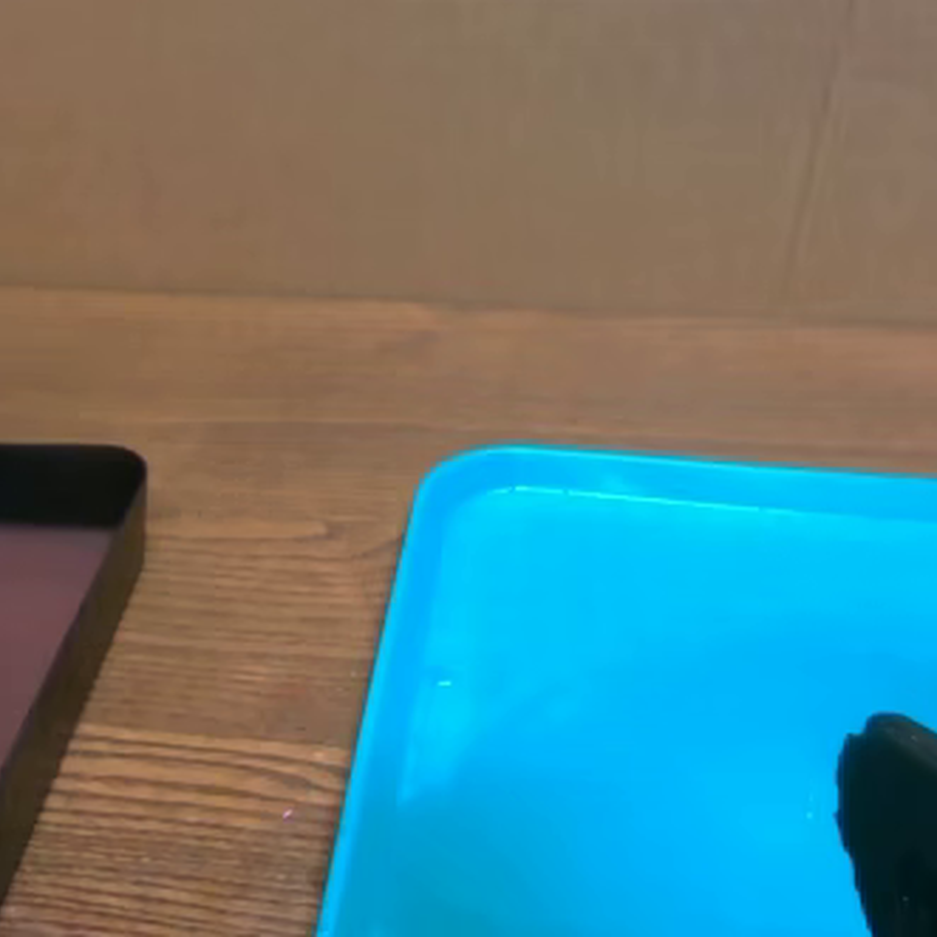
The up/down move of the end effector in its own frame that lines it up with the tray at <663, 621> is 15 cm down.
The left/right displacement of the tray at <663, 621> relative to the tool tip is 10 cm to the right.
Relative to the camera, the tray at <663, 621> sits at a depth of 35 cm.
